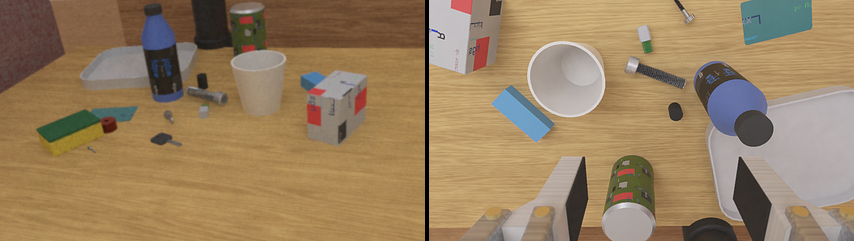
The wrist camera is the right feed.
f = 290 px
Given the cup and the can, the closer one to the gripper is the can.
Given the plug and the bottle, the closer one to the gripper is the bottle.
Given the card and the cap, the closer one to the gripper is the cap.
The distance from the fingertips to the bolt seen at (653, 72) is 26.5 cm.
